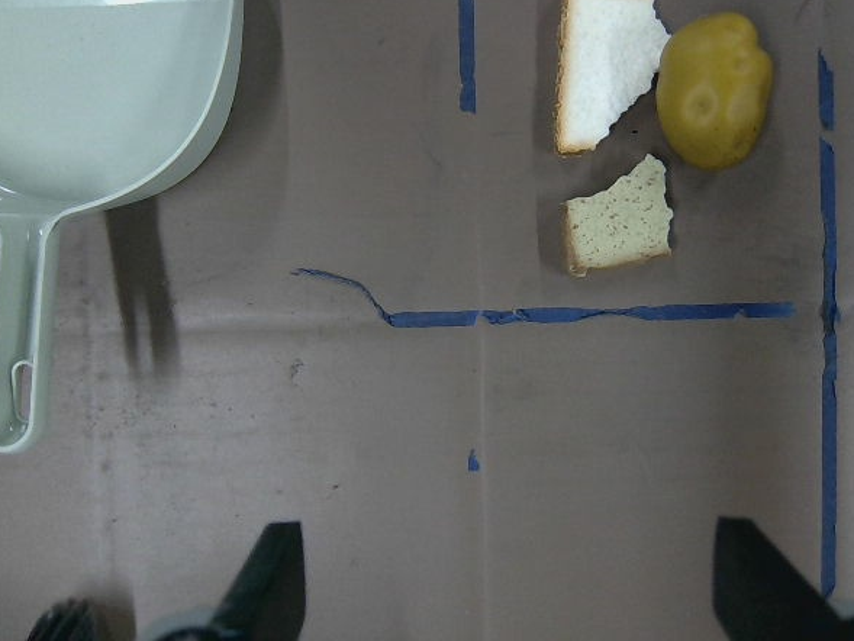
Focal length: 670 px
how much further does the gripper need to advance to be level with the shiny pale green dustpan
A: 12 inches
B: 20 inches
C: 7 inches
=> A
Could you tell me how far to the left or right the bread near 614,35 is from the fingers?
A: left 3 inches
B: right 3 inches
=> B
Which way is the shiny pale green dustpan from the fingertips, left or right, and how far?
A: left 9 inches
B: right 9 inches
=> A
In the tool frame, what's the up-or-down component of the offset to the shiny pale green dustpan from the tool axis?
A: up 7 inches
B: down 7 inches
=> A
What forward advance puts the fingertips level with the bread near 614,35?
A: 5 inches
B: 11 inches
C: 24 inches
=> B
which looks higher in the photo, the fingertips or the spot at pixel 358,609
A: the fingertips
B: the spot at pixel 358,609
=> A
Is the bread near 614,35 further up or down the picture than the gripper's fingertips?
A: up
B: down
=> A
